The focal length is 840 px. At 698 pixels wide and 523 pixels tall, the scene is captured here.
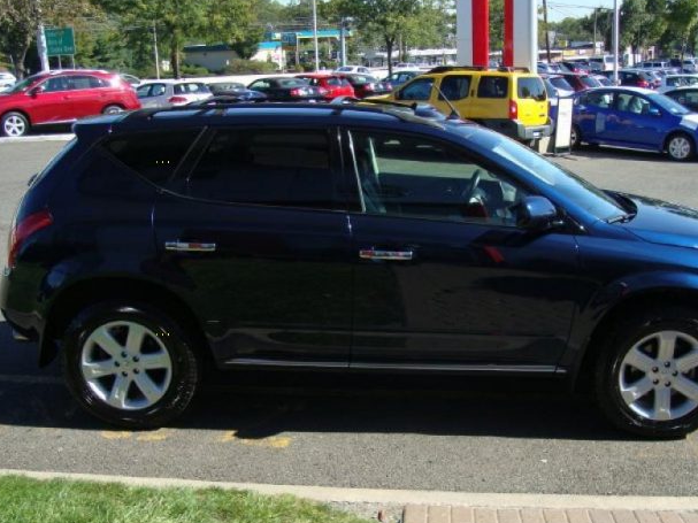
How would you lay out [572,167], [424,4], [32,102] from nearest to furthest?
[572,167], [32,102], [424,4]

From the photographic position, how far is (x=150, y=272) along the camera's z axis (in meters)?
4.64

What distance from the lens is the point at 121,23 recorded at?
135 feet

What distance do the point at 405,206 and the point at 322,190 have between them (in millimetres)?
468

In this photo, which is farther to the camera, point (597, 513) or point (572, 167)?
point (572, 167)

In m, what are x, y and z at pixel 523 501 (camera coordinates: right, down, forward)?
(0.80, 1.11, 3.80)

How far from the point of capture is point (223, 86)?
99.0 feet

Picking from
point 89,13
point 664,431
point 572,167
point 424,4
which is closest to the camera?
point 664,431

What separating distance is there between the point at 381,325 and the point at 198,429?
1273 millimetres

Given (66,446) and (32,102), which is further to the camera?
(32,102)

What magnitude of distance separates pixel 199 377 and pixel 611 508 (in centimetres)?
235

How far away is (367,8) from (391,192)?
44.8 metres

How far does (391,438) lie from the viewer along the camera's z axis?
469 cm

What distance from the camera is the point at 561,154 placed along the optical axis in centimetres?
1934

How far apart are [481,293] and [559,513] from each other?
4.08 ft

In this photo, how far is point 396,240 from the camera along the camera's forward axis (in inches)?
176

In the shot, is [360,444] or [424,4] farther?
[424,4]

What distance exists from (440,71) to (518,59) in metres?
7.02

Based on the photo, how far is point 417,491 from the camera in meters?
3.97

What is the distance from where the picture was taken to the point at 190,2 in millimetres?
37998

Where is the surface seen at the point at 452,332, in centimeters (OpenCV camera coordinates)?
(56, 39, 452)

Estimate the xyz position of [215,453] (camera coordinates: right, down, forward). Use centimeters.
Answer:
(-72, 104, 455)

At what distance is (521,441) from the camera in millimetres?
4590
